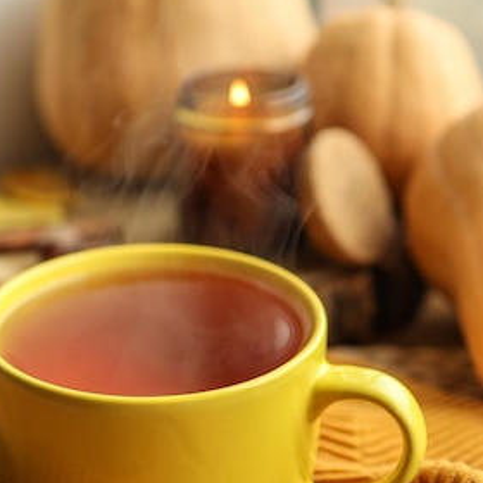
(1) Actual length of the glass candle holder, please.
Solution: about 79 mm
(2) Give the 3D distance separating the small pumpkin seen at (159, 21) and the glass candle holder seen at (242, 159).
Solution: about 122 mm
